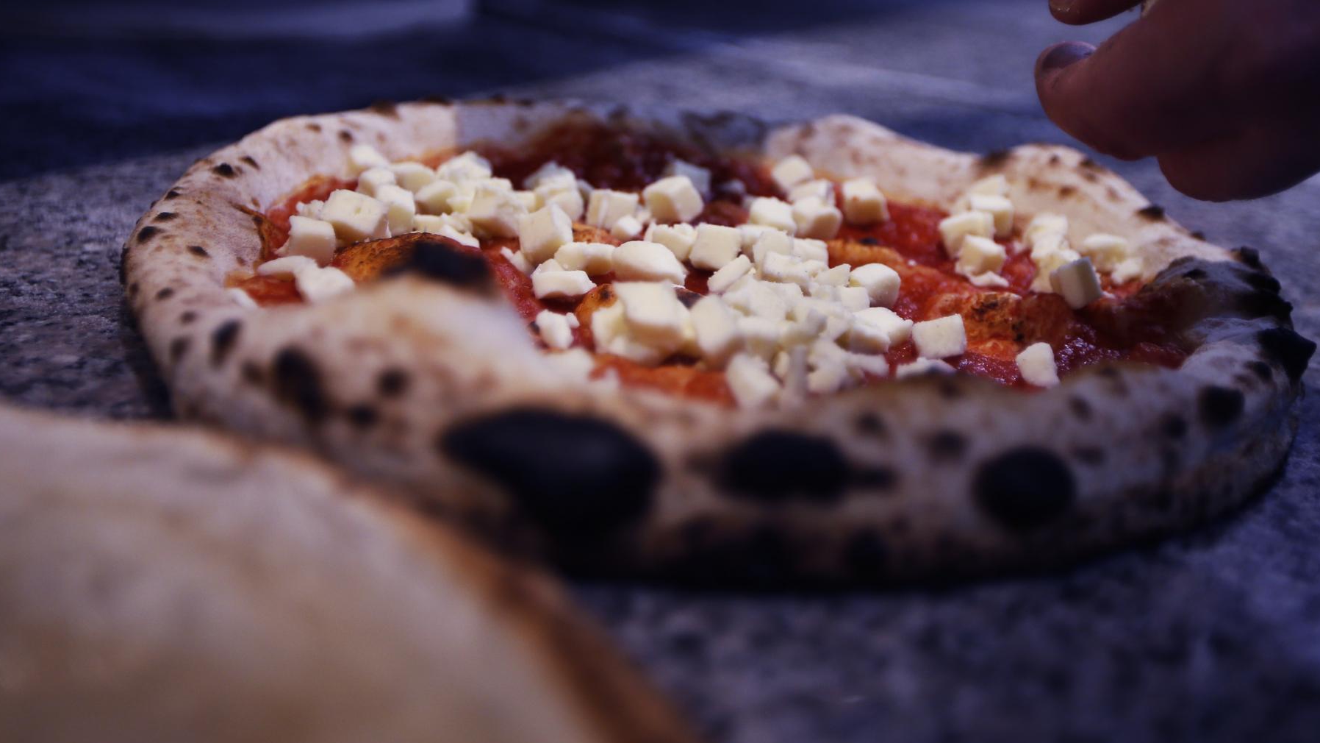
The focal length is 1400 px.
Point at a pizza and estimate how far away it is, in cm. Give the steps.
Location: (722, 340)
Edges: (123, 269), (1296, 402)
Apparent size = sqrt((1296 - 123)^2 + (402 - 269)^2) = 1181 px
True size ≈ 29.0 cm
Depth = focal length * true size / apparent size = 1400 * 29.0 / 1181 = 34.4 cm
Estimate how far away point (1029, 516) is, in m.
0.294
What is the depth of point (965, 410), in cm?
30.6
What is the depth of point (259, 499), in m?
0.262
